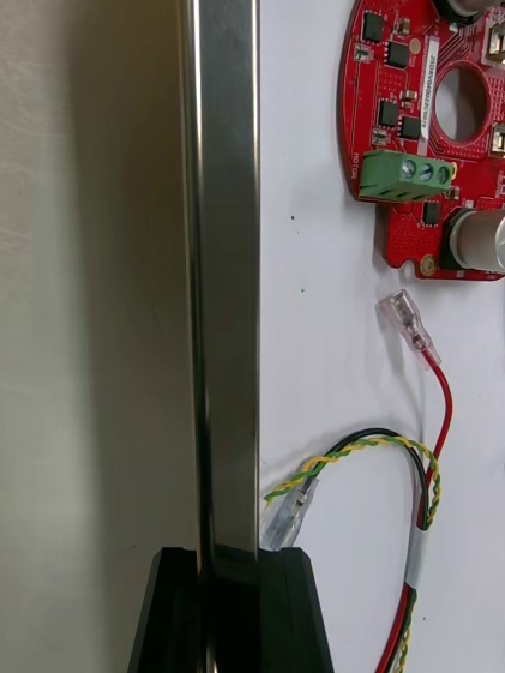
Q1. The circuit board at [430, 116] — depth? No need to be exact.
A1. approximately 15 centimeters

Q2. Depth reading at point [0, 460]? No need to be exact.
A2. approximately 11 centimeters

Q3. Along the camera's viewing axis, how much farther is point [478, 653] than point [415, 139]? No need to be exact.
A3. approximately 9 centimeters

Q4. What's the distance to point [395, 190] from the camera position? No need to be exact.
A4. approximately 14 centimeters

Q5. Kindly provide the distance between the circuit board at [430, 116] and point [452, 533]. No need to be exact.
A5. approximately 17 centimeters

Q6. Which is at less depth: point [452, 533] or point [160, 108]?
A6. point [160, 108]

Q7. Is point [463, 526] out past 40 centimeters from the camera? Write 1 for yes and 0 for no.
A7. 0

